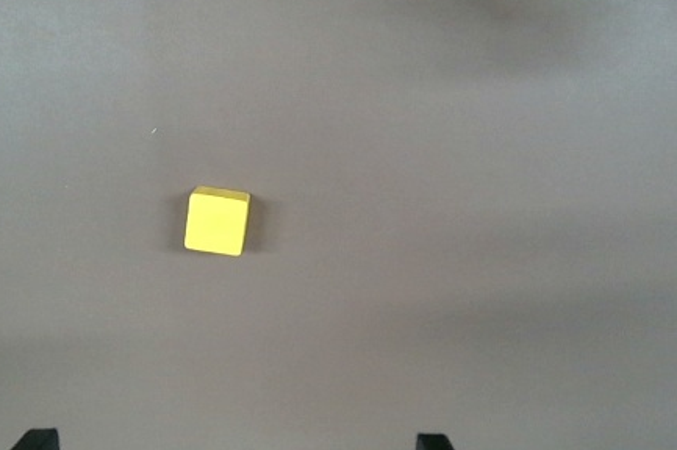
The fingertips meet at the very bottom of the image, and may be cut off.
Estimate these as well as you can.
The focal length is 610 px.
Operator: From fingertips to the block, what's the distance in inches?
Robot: 14.5 inches
